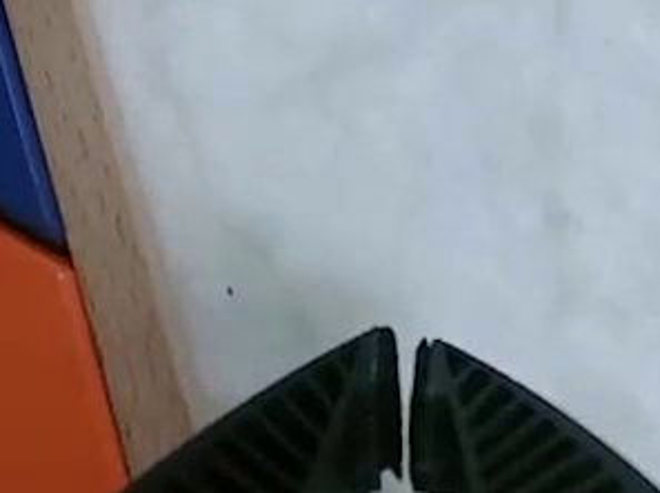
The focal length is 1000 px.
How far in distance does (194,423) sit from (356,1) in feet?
0.210

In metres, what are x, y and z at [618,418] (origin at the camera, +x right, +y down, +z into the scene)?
(0.040, 0.024, 0.138)

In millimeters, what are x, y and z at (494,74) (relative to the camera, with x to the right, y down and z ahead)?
(23, -25, 140)

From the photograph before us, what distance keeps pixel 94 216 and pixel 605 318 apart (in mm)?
72

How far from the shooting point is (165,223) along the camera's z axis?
0.149 meters

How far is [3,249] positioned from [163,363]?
2.7cm

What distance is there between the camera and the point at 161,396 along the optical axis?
0.142 meters

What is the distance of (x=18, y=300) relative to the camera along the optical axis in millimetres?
142

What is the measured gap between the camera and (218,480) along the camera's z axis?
10.3cm

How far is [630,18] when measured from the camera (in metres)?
0.137

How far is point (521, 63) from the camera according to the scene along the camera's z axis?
140 mm

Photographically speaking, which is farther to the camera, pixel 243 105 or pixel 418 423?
pixel 243 105

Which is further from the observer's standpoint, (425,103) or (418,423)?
(425,103)

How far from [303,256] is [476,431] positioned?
0.149 feet

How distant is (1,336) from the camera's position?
14.3cm

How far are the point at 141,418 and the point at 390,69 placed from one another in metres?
0.060

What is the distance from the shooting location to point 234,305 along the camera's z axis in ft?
0.483

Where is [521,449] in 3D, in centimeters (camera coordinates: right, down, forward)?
(2.0, 2.2, 10.5)

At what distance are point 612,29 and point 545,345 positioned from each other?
4.6 centimetres

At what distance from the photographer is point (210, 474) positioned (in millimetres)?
104
